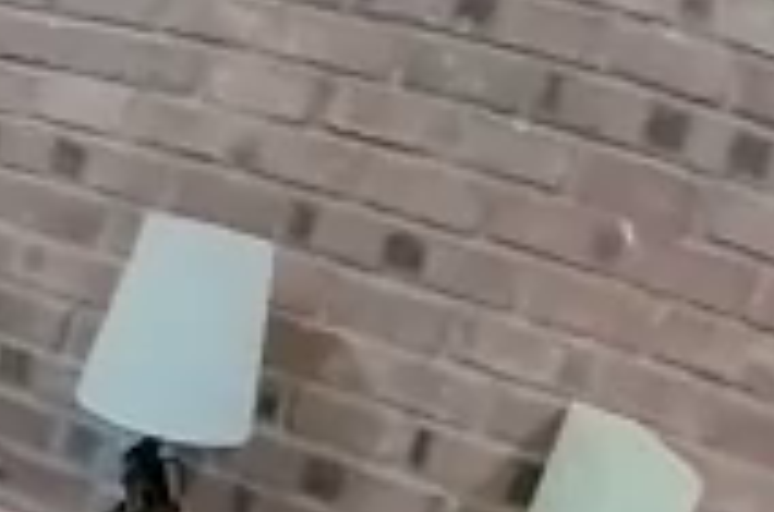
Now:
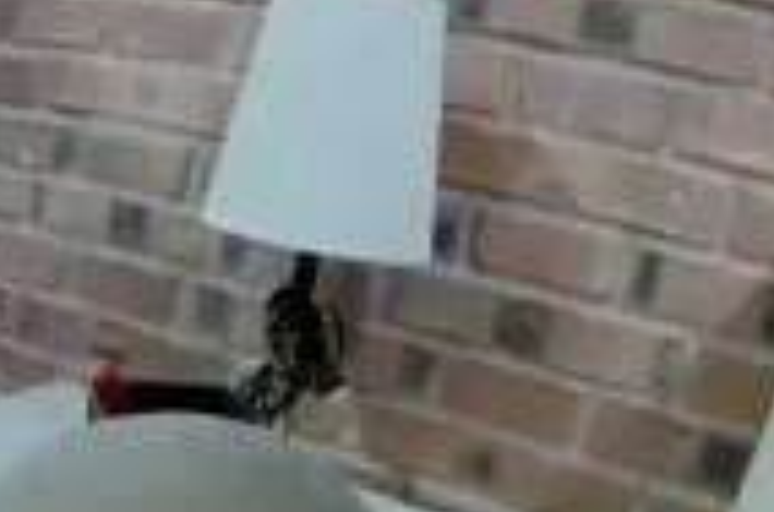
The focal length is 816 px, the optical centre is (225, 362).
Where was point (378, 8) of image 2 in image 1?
[222, 254]
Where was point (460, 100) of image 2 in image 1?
[285, 302]
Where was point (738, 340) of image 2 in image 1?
[489, 500]
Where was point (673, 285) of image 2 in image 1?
[440, 455]
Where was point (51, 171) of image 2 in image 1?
out of view
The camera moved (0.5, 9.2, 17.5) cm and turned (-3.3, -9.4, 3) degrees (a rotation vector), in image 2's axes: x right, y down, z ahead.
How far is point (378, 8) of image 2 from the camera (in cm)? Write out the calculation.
In image 1: (222, 254)
Lens distortion: too large to triangulate
Depth by eye ≈ 48.6 cm
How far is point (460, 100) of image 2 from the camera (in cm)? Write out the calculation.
In image 1: (285, 302)
Lens distortion: too large to triangulate
Depth by eye ≈ 61.2 cm
